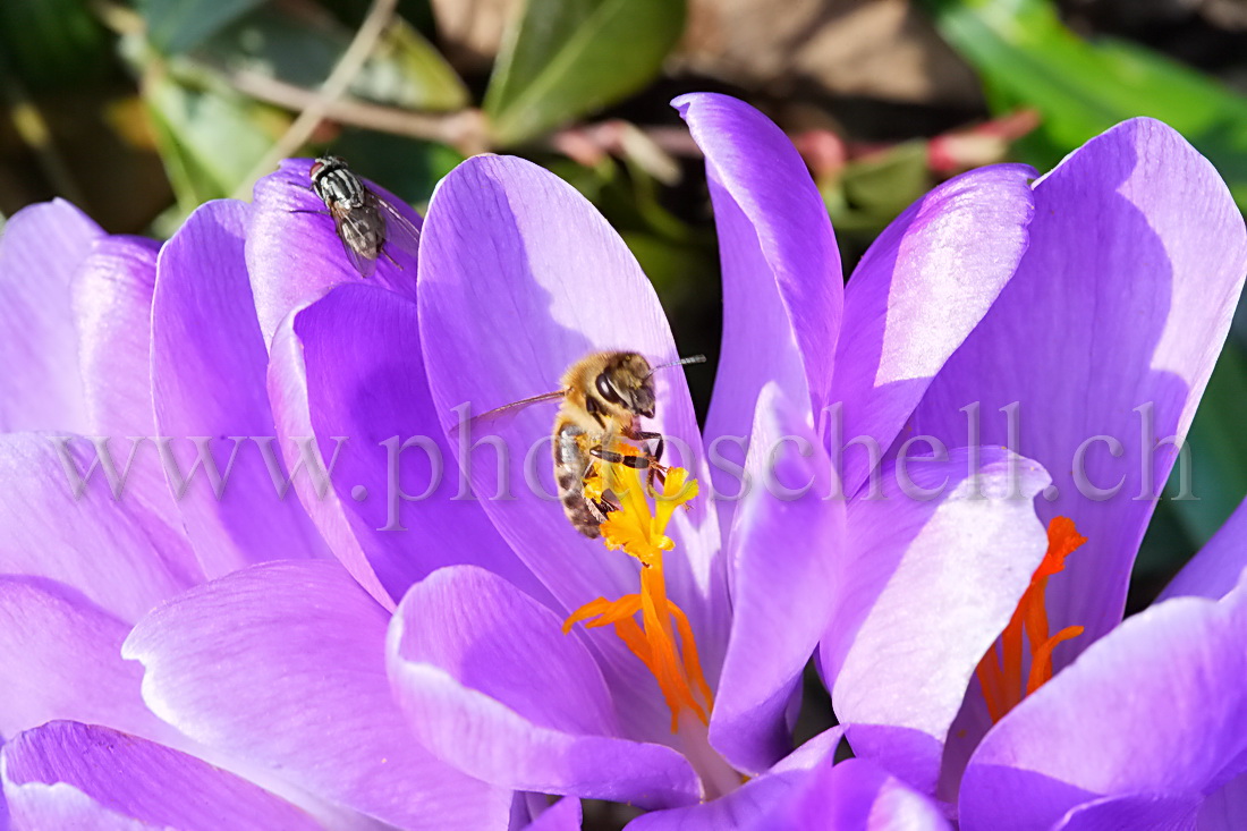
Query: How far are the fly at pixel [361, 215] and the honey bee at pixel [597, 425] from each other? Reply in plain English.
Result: Estimated: 0.9 in.
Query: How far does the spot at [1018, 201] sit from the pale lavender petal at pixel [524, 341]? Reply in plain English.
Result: Around 1.5 in.
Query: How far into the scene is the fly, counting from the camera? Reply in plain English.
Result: I'd say 5.6 in.
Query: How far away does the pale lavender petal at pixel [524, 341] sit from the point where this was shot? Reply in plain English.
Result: 5.7 in from the camera.
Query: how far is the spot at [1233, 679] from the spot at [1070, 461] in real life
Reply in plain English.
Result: About 1.2 in apart.
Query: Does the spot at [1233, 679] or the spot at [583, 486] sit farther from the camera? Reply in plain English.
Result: the spot at [583, 486]
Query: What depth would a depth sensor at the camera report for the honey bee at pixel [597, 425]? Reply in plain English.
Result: Maybe 5.5 in.
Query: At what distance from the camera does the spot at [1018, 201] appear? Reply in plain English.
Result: Looks like 5.1 in.
